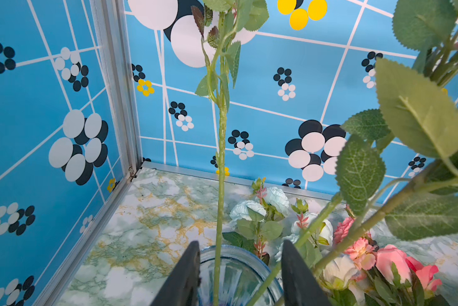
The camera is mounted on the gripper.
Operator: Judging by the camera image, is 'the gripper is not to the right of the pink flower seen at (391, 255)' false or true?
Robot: true
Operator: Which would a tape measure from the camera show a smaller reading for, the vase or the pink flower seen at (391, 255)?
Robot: the vase
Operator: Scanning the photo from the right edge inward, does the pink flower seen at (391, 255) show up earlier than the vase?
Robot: yes
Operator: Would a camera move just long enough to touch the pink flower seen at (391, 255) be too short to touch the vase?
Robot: no
